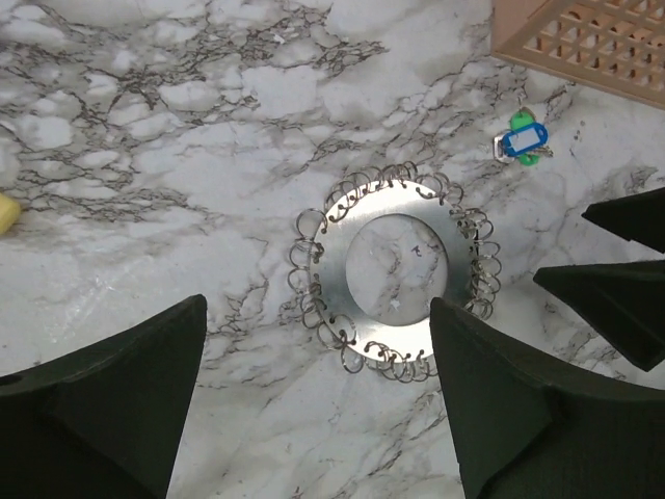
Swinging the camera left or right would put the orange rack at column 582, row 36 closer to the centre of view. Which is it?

right

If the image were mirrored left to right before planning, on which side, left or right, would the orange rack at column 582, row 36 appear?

left

